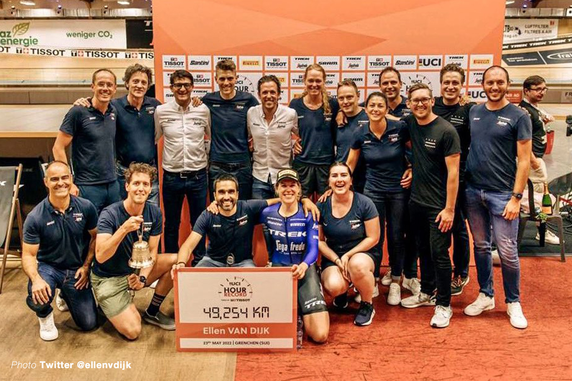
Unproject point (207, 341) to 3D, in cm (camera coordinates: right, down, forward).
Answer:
(-47, 90, 300)

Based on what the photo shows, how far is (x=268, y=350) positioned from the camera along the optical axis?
3.02m

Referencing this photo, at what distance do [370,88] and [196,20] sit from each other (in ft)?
5.04

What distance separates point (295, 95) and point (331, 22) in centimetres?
66

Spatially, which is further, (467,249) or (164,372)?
(467,249)

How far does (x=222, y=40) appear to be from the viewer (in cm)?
413

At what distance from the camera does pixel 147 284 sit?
3.48 metres

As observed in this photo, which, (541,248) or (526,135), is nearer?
(526,135)

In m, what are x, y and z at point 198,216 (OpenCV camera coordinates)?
(-0.60, 0.18, 3.49)

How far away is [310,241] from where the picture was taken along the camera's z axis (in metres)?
3.29

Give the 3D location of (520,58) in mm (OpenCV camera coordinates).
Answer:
(6578, -3701, 14203)

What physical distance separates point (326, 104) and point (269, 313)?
155cm

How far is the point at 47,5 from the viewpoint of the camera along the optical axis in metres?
17.3

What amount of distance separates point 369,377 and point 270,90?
6.50 ft

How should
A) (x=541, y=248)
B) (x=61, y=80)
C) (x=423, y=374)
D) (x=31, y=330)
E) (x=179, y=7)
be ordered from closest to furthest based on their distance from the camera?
(x=423, y=374), (x=31, y=330), (x=179, y=7), (x=541, y=248), (x=61, y=80)

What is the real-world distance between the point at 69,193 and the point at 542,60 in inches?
566

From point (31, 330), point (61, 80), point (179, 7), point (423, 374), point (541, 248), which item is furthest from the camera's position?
point (61, 80)

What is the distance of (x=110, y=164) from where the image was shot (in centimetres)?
364

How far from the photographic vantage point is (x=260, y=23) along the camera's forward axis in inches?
161

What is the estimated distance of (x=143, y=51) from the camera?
13.1 meters

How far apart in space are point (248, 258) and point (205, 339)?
0.65 metres

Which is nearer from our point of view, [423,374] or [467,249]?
[423,374]

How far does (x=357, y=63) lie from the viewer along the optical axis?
416cm
